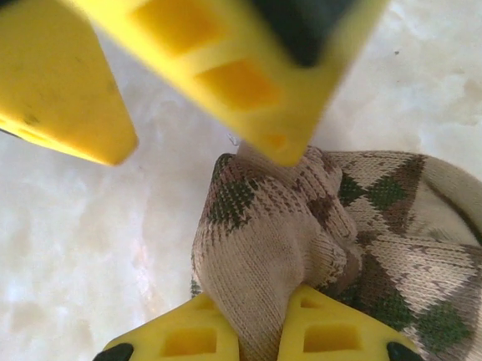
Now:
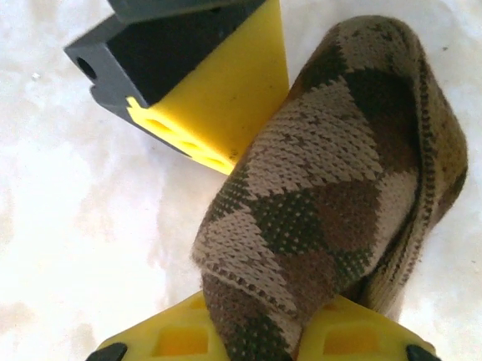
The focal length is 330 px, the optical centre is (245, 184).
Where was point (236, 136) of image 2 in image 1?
moved
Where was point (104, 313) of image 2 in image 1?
[98, 308]
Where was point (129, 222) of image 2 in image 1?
[120, 230]
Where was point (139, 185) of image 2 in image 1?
[129, 198]
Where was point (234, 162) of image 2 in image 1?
moved
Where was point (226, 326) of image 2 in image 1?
on the gripper
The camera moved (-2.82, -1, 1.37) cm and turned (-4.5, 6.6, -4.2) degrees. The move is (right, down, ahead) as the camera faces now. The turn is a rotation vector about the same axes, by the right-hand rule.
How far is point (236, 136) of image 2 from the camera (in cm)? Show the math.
Match in image 1: it moved, so can't triangulate
Depth ≈ 8.9 cm
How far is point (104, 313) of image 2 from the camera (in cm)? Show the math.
Match in image 1: (98, 308)
Lens distortion: small
Corrected for the turn = (98, 308) rotated by (4.5, -6.6, 4.2) degrees = (46, 273)
Shift in x = 46 - 104 = -58 px
Pixels from centre = 46 - 245 = -199 px
Depth = (focal length · move right - pixels from centre · move ahead) / shift = (330 · (-2.82) - (-199) · 1.37) / (-58) = (-930.6 - (-272.63)) / (-58) = -657.97 / (-58) = 11.3 cm
